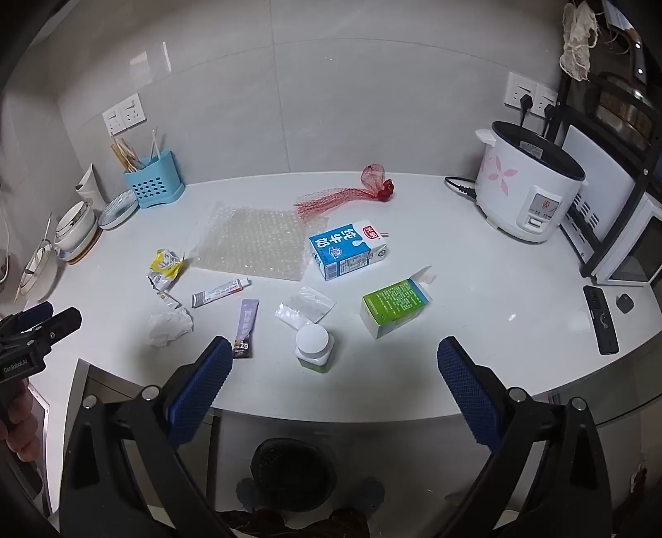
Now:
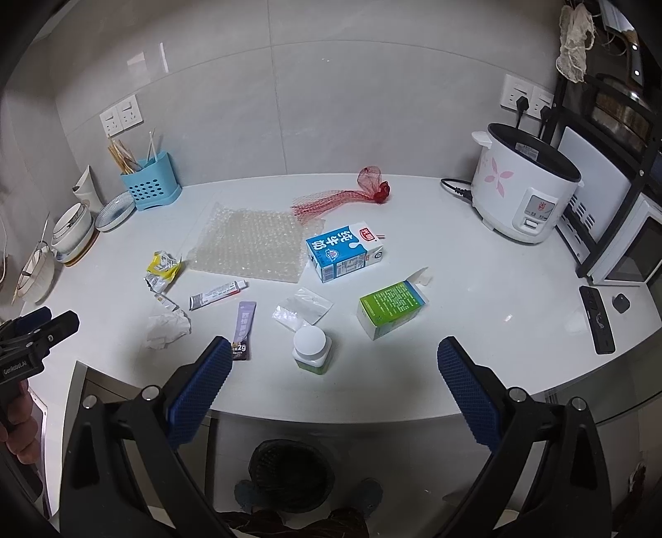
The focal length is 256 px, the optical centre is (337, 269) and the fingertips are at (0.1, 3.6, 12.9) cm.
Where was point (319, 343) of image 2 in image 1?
[322, 341]
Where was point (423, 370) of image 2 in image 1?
[425, 369]
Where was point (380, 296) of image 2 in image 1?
[384, 294]
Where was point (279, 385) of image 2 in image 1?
[280, 384]
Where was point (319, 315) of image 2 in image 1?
[322, 313]
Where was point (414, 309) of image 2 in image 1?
[417, 308]
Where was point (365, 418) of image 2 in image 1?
[367, 417]
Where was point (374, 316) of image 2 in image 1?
[377, 314]
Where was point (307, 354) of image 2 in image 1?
[309, 352]
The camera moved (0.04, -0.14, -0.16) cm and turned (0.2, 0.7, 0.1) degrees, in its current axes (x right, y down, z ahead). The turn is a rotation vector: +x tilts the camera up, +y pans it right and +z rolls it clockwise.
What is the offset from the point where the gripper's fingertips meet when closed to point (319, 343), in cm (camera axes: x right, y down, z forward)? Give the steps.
In image 1: (322, 341)
Lens distortion: small
Without the rotation = (322, 341) rotated by (-0.2, -0.7, -0.1) degrees = (319, 342)
Parallax in y = 342 − 343 = -1 px, too small to triangulate
Estimated depth ≈ 27.2 cm
Right of the camera ≈ -2.0 cm
Down from the camera ≈ 8.1 cm
Offset = (right, down, depth) − fingertips = (-2.0, 8.1, 27.2) − (0.1, 3.6, 12.9) = (-2.1, 4.5, 14.3) cm
Between the fingers? no
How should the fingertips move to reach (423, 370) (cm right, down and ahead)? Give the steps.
In image 1: (425, 369)
Lens distortion: too large to triangulate
Estimated depth ≈ 31.0 cm
Right of the camera ≈ 11.5 cm
Down from the camera ≈ 13.5 cm
Offset = (right, down, depth) − fingertips = (11.5, 13.5, 31.0) − (0.1, 3.6, 12.9) = (11.4, 9.9, 18.1) cm
Between the fingers? no
